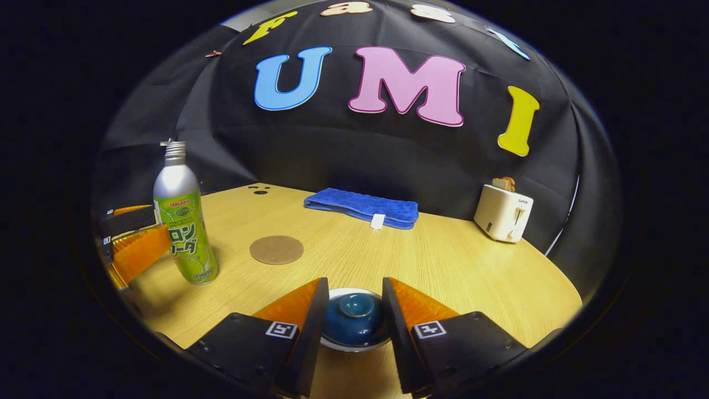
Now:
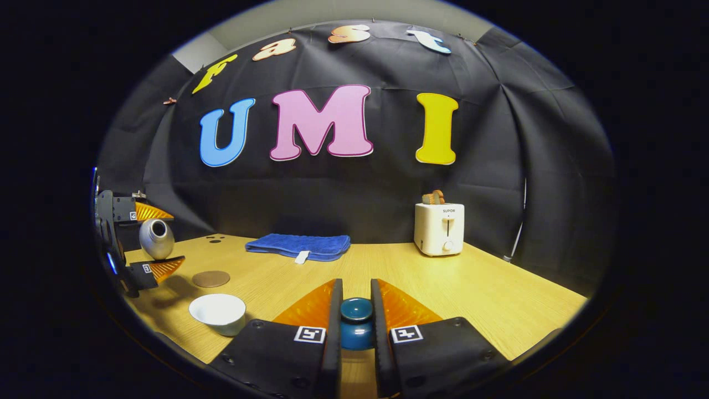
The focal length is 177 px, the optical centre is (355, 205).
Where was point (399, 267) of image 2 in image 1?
[475, 247]
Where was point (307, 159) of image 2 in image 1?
[391, 117]
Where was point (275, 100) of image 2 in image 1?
[358, 51]
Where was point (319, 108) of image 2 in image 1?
[411, 70]
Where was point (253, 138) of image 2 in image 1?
[327, 86]
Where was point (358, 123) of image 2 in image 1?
[451, 94]
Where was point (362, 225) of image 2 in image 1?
[430, 194]
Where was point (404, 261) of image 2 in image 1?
[476, 241]
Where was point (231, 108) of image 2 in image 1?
[300, 54]
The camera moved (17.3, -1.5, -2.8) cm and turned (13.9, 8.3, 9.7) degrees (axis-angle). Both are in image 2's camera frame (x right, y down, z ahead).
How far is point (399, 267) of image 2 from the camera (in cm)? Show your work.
In image 1: (475, 247)
Lens distortion: too large to triangulate
Estimated depth ≈ 43.2 cm
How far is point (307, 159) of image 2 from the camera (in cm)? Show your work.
In image 1: (391, 117)
Lens distortion: too large to triangulate
Estimated depth ≈ 62.1 cm
